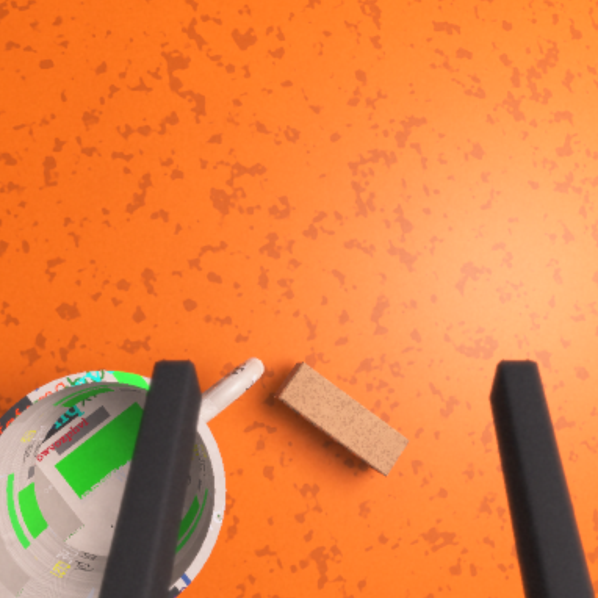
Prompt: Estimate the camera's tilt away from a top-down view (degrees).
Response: 10

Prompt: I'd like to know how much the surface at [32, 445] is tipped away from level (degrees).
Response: 84

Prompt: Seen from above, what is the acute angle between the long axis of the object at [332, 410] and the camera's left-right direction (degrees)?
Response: 36

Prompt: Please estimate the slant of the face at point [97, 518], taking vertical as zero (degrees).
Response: 90

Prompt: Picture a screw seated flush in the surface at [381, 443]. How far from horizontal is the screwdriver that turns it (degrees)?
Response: 90

